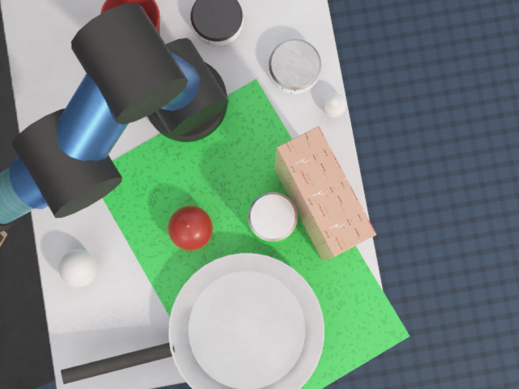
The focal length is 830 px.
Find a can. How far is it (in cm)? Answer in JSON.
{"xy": [216, 21], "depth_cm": 134.9}
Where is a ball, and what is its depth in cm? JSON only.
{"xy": [78, 268], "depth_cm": 128.2}
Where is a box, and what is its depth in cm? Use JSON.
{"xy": [322, 194], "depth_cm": 114.1}
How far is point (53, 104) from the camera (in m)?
1.370
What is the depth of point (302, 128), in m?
1.365
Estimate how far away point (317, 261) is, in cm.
134.0
